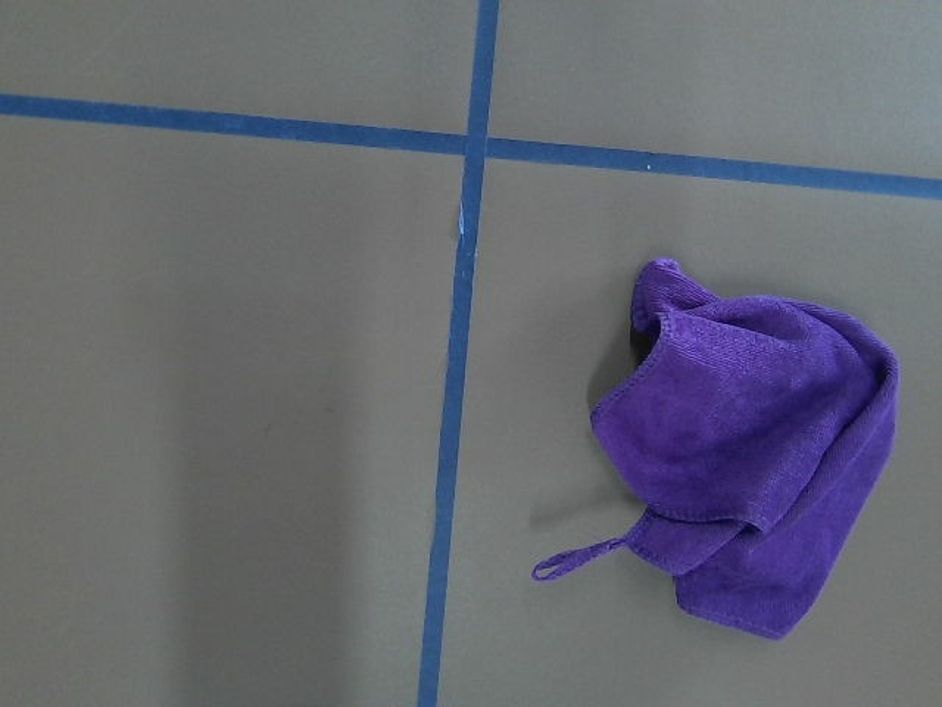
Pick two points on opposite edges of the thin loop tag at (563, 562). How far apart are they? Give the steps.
Real span ≈ 4.7 cm
Opposite edges: (532, 578), (613, 538)
Span in pixels = √((613 - 532)² + (578 - 538)²) = 90 px
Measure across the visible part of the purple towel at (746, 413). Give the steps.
Real span ≈ 16.2 cm
Opposite edges: (678, 603), (788, 299)
Span in pixels = √((788 - 678)² + (603 - 299)²) = 323 px
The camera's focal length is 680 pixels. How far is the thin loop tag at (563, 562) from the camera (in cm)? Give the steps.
Distance from the camera = focal length · real span / span in pixels = 680 · 4.7 / 90 = 35.5 cm
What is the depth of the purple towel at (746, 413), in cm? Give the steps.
Distance from the camera = focal length · real span / span in pixels = 680 · 16.2 / 323 = 34.1 cm
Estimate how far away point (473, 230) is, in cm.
34.5
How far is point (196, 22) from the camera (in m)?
0.335
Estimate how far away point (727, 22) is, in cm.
34.1
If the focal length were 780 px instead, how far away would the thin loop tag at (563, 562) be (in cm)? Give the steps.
Distance from the camera = focal length · real span / span in pixels = 780 · 4.7 / 90 = 40.7 cm
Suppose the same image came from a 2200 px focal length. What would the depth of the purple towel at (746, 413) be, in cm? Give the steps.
Distance from the camera = focal length · real span / span in pixels = 2200 · 16.2 / 323 = 110.3 cm
